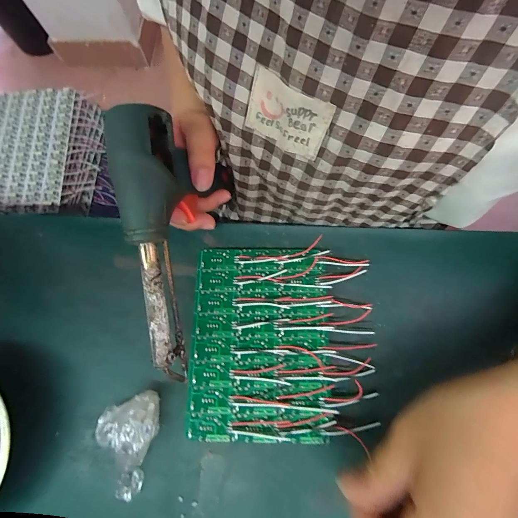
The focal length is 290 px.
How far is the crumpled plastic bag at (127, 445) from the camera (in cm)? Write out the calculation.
Edge pixels: (150, 390), (118, 499)
Physical span ≈ 8.8 cm
Apparent span = √((150 − 118)² + (499 − 390)²) = 114 px
Distance = focal length × physical span ÷ apparent span = 290 × 8.8 ÷ 114 = 22.4 cm
